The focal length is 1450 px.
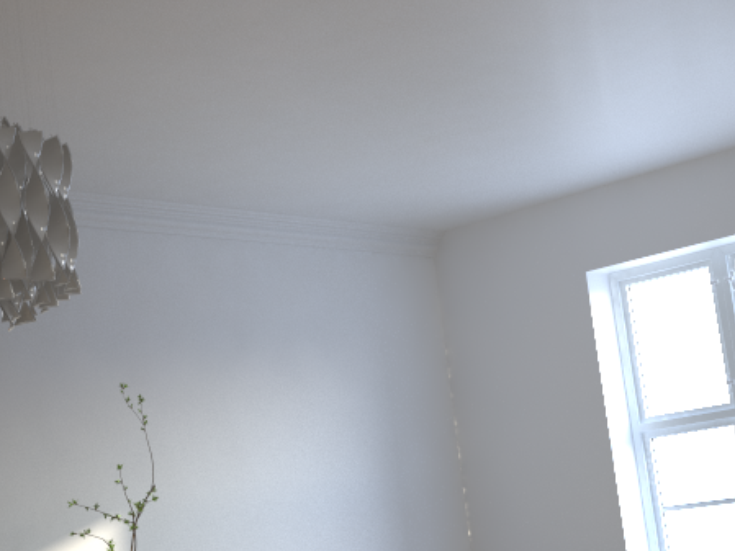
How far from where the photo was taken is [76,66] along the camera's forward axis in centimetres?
443

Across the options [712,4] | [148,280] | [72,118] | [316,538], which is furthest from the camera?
[316,538]

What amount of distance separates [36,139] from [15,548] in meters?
3.39

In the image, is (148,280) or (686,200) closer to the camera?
(148,280)

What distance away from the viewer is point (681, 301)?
6.90 meters

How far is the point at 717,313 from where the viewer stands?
6.74m

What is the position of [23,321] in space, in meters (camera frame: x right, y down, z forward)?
(-0.57, 0.08, 2.49)

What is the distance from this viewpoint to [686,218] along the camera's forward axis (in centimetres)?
662

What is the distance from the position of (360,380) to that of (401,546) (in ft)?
2.70

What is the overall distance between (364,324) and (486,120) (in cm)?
188

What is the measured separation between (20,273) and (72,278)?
0.14 m

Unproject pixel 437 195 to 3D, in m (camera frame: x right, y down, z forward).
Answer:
(0.33, -0.37, 6.72)

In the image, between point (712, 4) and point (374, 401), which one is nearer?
point (712, 4)

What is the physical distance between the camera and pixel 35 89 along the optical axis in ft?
15.1

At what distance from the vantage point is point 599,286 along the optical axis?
23.1 ft

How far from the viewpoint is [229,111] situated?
5.06 m

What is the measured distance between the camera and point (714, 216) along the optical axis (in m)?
6.52

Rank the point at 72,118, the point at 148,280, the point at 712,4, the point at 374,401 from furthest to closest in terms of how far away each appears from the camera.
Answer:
the point at 374,401 > the point at 148,280 > the point at 72,118 > the point at 712,4

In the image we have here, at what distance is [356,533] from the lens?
6.81 metres

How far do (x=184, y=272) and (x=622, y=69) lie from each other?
2.25m

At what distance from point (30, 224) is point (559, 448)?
490 cm

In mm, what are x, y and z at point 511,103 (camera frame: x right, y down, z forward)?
(534, -637, 5342)
